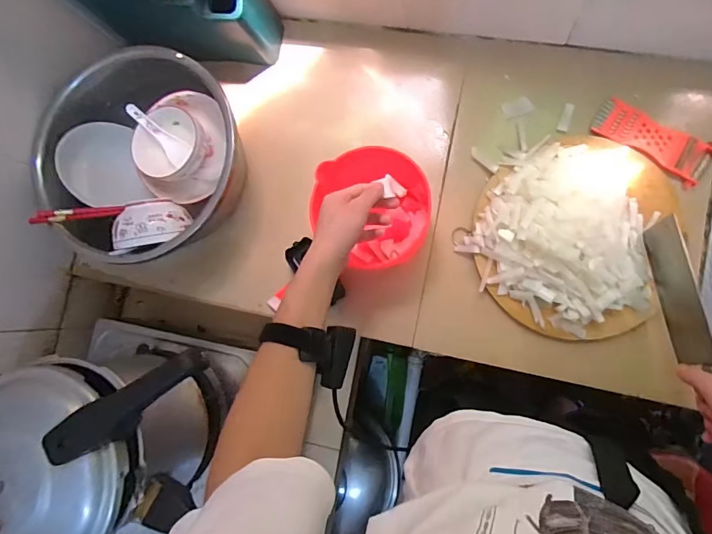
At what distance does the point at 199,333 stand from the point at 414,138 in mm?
525

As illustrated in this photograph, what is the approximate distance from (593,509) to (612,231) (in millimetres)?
370

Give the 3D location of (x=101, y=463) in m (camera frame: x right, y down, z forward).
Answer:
(-0.275, 0.215, 0.511)

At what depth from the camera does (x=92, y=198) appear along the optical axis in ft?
2.224

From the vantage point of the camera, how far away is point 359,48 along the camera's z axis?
28.12 inches

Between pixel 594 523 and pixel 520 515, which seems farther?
pixel 520 515

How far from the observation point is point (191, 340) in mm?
789

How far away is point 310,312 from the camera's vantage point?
0.469m

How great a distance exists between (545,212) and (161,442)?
56.3cm

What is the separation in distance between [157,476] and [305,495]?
337 millimetres

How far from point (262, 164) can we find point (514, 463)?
0.544 m

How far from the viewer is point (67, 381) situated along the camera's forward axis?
552 millimetres

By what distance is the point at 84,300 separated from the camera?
2.619 ft

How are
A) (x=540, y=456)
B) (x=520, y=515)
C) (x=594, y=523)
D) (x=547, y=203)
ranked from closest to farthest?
(x=594, y=523), (x=520, y=515), (x=540, y=456), (x=547, y=203)

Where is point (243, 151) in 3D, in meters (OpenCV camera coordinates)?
(-0.173, -0.183, 0.708)

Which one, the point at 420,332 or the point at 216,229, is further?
the point at 216,229

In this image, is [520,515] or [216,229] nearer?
[520,515]

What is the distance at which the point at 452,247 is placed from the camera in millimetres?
640

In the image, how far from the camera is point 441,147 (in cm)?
66.5

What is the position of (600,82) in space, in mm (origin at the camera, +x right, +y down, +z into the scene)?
(391, -295, 651)

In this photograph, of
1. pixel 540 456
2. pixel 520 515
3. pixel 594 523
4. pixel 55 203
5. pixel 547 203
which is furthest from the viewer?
pixel 55 203

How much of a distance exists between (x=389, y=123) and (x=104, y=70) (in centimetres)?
40.8

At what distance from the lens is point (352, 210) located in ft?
1.677
